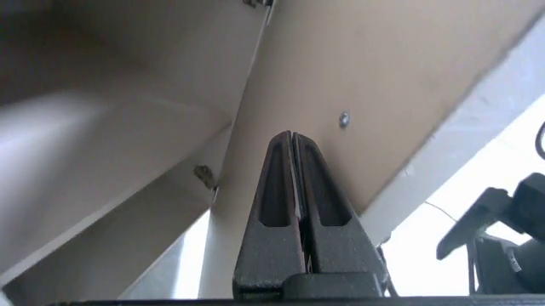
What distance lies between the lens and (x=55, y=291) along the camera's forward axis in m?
0.451

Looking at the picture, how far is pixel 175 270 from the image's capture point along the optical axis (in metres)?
0.649

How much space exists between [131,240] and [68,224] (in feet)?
1.010

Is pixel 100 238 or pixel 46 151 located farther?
pixel 100 238

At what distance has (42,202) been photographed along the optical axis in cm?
28.8

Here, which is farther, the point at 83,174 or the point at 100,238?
the point at 100,238

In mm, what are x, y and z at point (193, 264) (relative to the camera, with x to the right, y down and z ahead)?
(-191, 265, 678)

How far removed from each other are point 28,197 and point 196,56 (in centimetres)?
31.1

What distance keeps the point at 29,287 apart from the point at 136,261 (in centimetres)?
15.9

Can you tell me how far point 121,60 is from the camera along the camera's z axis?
529mm

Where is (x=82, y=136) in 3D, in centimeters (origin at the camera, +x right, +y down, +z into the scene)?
(-25.5, -2.8, 36.9)

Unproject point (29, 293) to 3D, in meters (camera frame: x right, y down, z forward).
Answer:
(-0.384, 0.217, 0.436)

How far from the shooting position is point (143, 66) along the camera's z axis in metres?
0.535

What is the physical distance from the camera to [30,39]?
48.2 centimetres

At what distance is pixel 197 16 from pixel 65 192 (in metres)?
0.312

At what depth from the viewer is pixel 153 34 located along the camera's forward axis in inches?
19.20

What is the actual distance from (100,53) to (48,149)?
0.268 meters

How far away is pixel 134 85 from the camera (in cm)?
48.7

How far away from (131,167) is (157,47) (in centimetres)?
25.5

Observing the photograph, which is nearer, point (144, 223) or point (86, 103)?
point (86, 103)

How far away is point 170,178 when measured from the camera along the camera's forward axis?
0.670 meters
